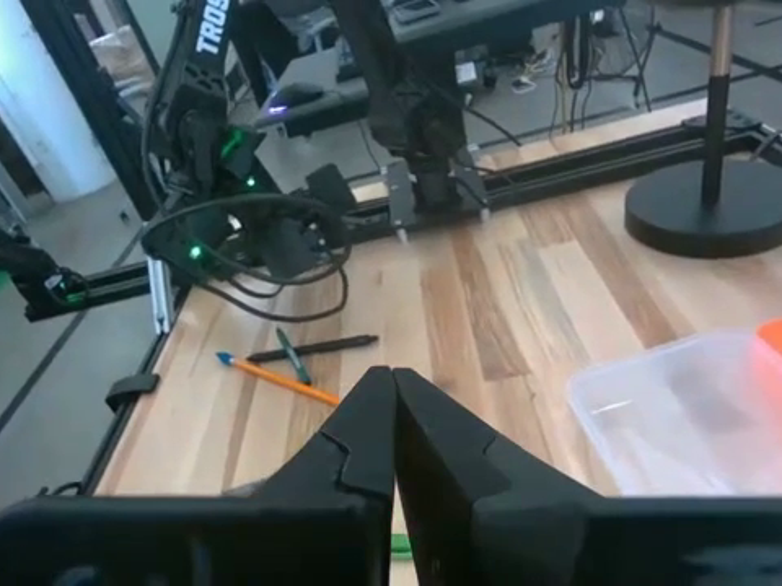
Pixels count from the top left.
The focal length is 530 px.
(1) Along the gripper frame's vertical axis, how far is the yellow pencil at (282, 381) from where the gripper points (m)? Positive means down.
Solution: 0.206
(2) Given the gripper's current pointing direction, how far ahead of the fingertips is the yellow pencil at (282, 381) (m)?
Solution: 0.364
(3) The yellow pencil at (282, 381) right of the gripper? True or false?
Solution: False.
